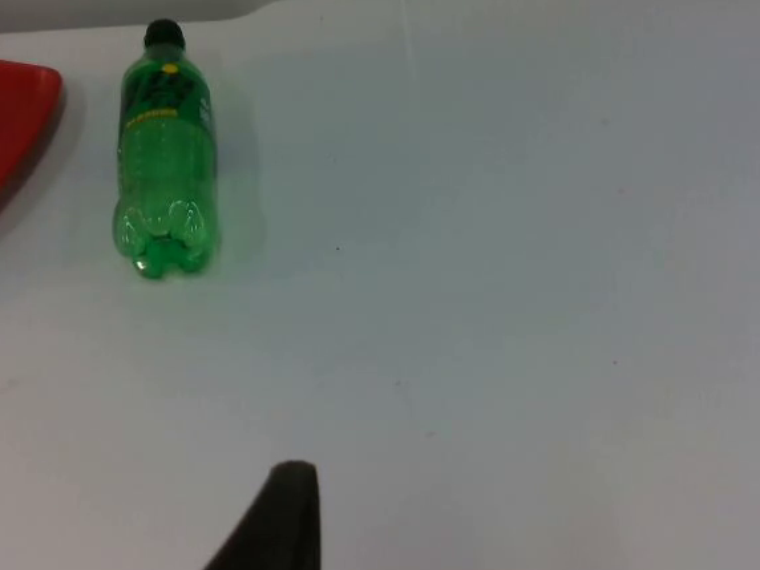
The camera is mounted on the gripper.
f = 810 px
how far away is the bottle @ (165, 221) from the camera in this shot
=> 19.2 in, roughly.
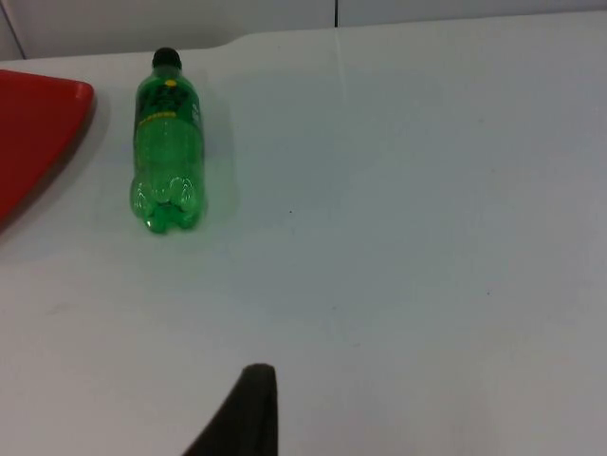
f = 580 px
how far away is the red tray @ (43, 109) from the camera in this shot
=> 24.9 in, roughly.
